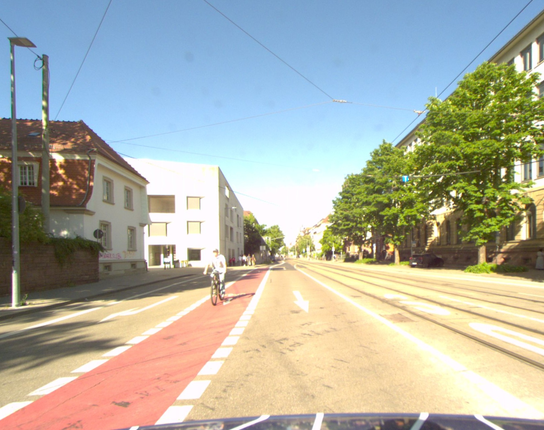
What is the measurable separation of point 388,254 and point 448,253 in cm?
2534

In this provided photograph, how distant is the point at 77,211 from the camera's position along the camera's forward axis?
20.6 meters

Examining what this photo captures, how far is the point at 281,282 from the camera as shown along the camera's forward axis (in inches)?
718

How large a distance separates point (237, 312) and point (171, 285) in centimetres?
1111

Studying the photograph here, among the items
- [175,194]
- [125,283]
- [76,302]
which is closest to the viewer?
[76,302]

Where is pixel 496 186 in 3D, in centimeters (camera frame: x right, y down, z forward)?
(1519, -202, 1913)

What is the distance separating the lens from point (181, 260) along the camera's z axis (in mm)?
40528

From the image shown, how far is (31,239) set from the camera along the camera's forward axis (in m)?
14.6

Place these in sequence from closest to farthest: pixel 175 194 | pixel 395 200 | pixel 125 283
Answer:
pixel 125 283
pixel 395 200
pixel 175 194

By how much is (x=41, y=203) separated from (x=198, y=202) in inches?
1035

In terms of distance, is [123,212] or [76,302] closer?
[76,302]

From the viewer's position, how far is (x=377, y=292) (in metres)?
12.0

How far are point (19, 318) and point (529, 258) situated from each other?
30556 millimetres

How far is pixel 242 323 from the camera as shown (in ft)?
25.1

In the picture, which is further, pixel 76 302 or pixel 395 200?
pixel 395 200

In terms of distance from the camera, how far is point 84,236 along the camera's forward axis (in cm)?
2069

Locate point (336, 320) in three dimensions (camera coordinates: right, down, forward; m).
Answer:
(1.62, 2.62, 7.24)

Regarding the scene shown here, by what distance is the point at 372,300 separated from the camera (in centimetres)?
1002

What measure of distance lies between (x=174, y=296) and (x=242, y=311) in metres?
5.78

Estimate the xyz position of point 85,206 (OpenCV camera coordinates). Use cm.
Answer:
(-1062, -33, 2040)

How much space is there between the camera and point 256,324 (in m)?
7.39

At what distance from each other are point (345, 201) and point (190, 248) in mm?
25965

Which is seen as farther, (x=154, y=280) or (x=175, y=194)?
(x=175, y=194)
